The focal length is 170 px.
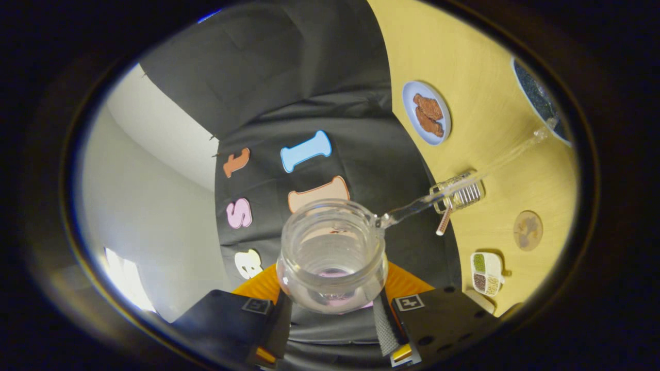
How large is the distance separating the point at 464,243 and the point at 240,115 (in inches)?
69.71

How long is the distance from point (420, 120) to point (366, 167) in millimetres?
395

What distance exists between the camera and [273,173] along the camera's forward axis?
3.353 ft

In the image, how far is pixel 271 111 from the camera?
44.33 inches

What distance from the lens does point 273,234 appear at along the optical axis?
86.5cm

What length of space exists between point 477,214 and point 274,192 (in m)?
0.971

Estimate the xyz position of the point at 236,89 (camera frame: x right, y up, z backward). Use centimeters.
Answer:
(-78.9, 95.1, -94.4)

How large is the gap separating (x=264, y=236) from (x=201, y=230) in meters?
2.263

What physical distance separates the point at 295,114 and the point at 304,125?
161 millimetres

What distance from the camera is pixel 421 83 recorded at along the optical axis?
0.936ft

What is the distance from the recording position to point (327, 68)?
0.755 m

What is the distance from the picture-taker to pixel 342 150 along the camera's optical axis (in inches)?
33.96

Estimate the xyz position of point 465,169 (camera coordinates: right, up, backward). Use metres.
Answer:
(0.316, 0.062, -0.314)

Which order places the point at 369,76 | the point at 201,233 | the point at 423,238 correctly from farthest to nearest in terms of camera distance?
the point at 201,233, the point at 369,76, the point at 423,238

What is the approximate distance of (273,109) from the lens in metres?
1.117

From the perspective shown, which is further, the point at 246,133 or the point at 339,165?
the point at 246,133

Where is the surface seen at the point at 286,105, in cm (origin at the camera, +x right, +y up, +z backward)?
(-35.4, 73.3, -107.2)

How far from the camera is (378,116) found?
31.81 inches

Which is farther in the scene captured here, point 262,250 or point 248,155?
point 248,155

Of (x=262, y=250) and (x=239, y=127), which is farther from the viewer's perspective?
(x=239, y=127)

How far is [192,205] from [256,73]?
2676 millimetres

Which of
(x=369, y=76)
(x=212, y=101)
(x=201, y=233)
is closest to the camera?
(x=369, y=76)

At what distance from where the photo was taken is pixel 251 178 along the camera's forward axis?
1089 millimetres
